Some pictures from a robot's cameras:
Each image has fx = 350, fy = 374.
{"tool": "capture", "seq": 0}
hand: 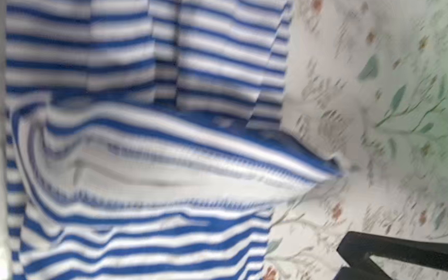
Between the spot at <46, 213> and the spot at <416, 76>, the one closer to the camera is the spot at <46, 213>.
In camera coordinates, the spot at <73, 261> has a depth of fifteen centimetres.
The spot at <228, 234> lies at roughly twenty-one centimetres from the camera.
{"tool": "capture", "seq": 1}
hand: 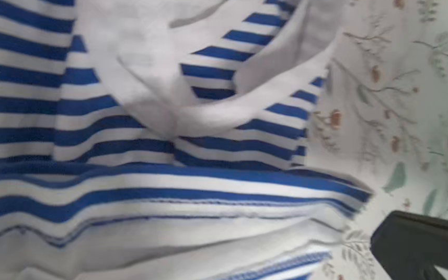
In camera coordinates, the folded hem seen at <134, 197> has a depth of twelve centimetres.
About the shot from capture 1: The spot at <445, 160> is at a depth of thirty-five centimetres.
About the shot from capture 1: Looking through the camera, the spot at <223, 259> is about fifteen centimetres away.
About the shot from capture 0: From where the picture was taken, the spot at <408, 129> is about thirty-nine centimetres away.
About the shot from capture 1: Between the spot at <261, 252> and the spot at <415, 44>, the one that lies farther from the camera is the spot at <415, 44>.
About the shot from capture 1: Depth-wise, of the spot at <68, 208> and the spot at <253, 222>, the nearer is the spot at <68, 208>.
